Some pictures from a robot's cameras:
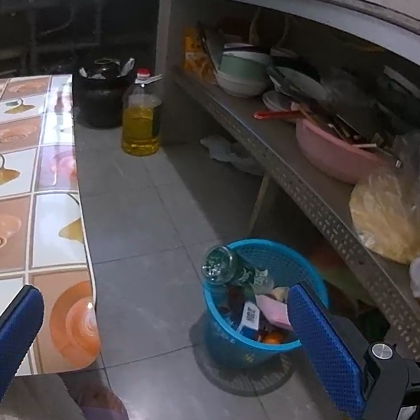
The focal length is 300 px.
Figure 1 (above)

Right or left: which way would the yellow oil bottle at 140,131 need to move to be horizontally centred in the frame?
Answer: Right
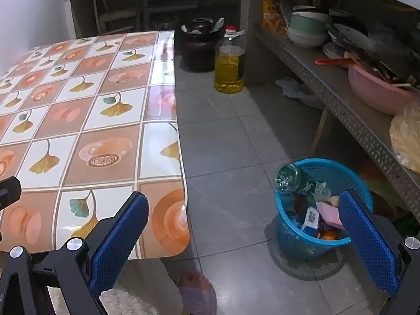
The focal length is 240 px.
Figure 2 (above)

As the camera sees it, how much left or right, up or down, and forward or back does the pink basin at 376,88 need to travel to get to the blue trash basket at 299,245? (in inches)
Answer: 6.8 inches left, then 14.9 inches down, then 1.4 inches forward
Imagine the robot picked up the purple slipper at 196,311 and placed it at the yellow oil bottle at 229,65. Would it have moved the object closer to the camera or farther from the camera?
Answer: Farther
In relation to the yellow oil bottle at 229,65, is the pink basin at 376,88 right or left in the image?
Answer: Right
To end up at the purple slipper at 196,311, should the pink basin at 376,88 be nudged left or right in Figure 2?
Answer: Left
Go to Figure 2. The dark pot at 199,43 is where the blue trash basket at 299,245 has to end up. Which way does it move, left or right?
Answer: Left
